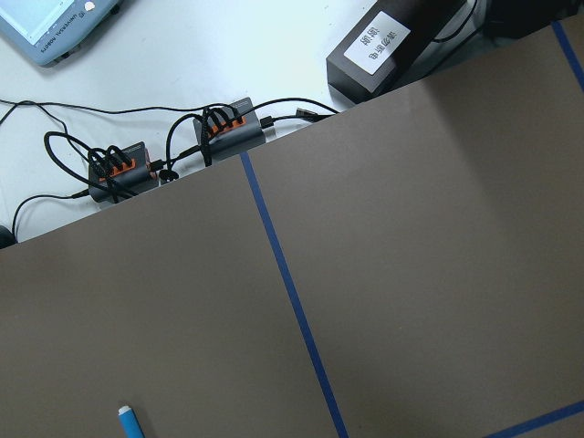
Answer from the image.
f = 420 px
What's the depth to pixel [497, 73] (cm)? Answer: about 49.6 centimetres
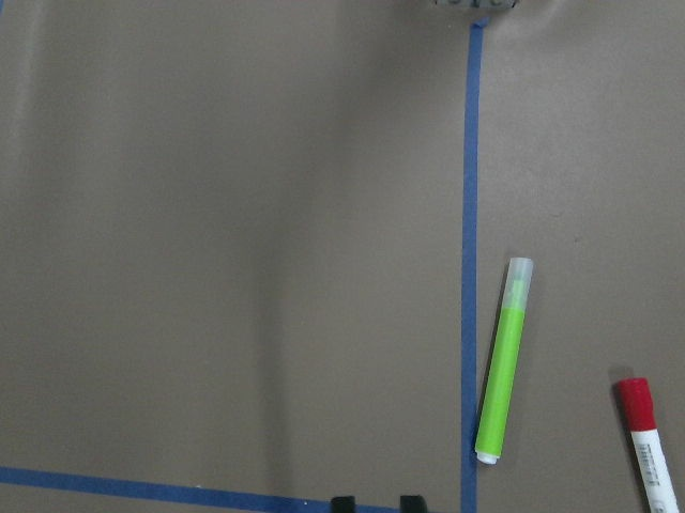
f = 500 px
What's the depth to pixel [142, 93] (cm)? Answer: about 39.1 centimetres
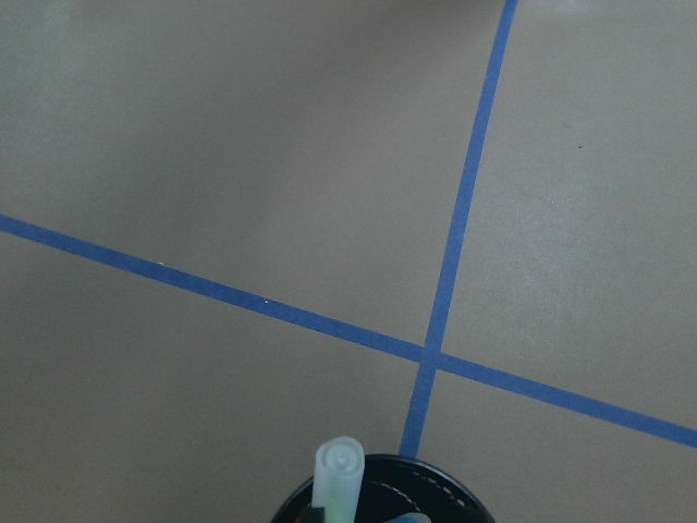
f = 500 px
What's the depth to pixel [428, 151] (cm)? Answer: about 35.6 centimetres
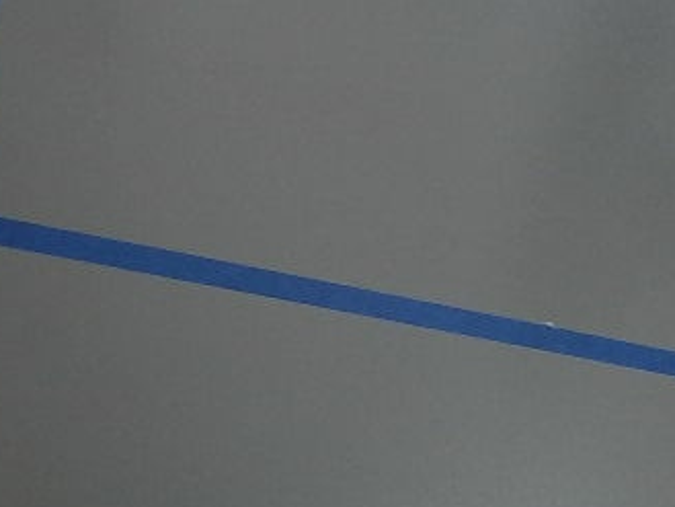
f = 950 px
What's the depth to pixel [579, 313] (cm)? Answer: about 37.4 centimetres
